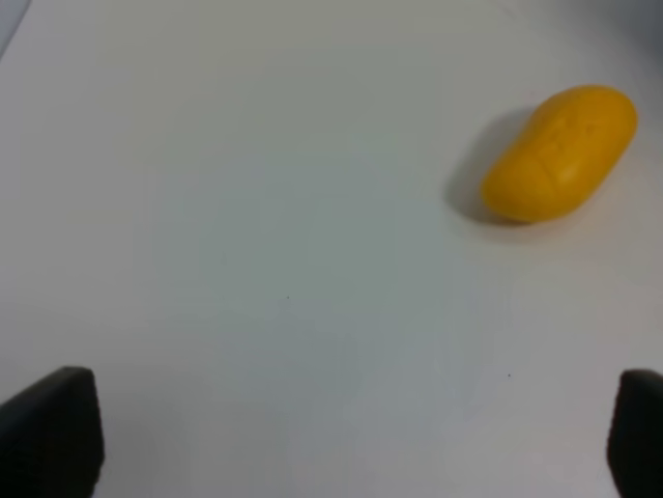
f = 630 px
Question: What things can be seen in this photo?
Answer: A smooth, oblong yellow-orange object and two dark gripper fingertips are in view over a pale tabletop.

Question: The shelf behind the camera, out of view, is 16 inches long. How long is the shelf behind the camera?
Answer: 16 inches

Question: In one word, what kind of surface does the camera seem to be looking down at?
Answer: Table

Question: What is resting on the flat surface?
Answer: An oblong yellow-orange object

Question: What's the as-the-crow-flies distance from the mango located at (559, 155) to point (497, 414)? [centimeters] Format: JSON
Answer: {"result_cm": 16.0}

